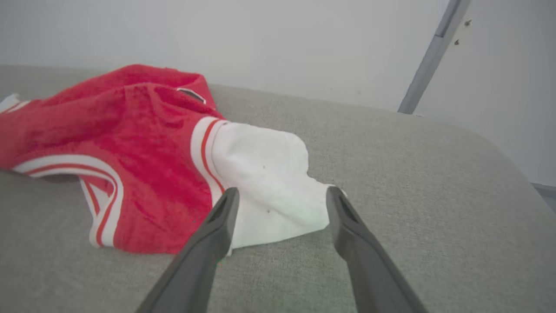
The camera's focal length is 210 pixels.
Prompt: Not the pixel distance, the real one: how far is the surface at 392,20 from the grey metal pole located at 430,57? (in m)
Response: Roughly 0.133 metres

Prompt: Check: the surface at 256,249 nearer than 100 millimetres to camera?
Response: Nope

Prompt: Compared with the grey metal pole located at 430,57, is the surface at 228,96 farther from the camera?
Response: Nope

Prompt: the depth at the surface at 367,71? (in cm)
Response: Roughly 46.0 centimetres

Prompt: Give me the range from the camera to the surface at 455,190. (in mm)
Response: Roughly 219 millimetres

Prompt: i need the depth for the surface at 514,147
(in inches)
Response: Roughly 23.2 inches

